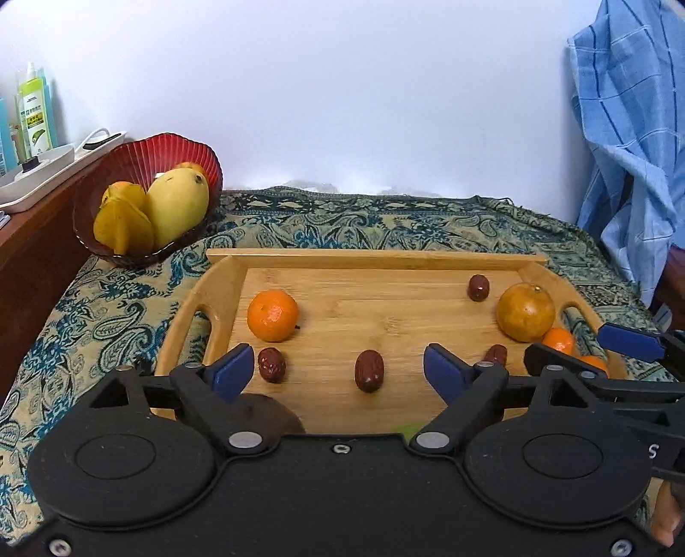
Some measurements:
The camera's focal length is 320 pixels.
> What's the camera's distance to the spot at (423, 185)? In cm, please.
59.5 centimetres.
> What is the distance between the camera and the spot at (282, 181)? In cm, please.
Roughly 57.8 centimetres from the viewpoint.
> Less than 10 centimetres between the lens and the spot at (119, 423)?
yes
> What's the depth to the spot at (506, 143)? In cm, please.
54.4 centimetres from the camera.
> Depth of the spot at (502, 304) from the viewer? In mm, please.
251 millimetres from the camera.
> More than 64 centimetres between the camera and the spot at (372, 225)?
no
